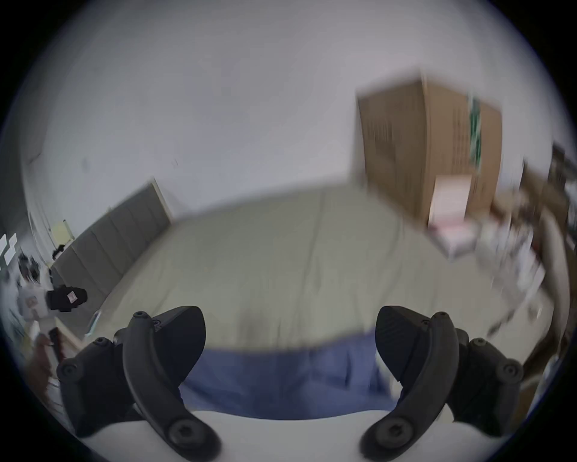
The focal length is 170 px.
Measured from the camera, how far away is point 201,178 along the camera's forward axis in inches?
42.09

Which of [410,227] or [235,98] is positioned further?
[235,98]

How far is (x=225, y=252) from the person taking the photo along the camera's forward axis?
65.5 centimetres

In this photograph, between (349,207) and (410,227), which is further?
(349,207)

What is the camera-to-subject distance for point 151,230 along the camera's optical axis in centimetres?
95.9

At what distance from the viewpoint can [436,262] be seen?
382 millimetres

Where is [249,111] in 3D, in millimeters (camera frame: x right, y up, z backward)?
(-231, 705, -832)

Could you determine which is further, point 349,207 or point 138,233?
point 138,233

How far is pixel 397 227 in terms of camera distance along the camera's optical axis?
554 mm

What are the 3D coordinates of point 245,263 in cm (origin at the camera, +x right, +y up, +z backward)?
(-14.8, -11.3, -57.4)

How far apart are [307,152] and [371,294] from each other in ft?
2.88

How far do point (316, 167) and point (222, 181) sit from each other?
25.12 inches

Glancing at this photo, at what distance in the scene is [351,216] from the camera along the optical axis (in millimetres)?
681

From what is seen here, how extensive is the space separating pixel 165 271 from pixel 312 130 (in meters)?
1.08

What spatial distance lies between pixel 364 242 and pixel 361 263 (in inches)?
3.87

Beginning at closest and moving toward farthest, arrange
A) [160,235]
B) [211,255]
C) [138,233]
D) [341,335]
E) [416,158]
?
[341,335]
[416,158]
[211,255]
[138,233]
[160,235]

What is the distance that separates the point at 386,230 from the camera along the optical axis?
55.5cm

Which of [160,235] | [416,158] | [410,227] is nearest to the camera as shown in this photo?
[416,158]

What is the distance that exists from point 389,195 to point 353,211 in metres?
0.24

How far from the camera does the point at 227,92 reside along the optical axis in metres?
0.75

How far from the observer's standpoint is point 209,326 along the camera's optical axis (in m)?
0.38

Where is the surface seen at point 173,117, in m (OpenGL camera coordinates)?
(-0.775, 0.765, -0.810)

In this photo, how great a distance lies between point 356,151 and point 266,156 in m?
0.57
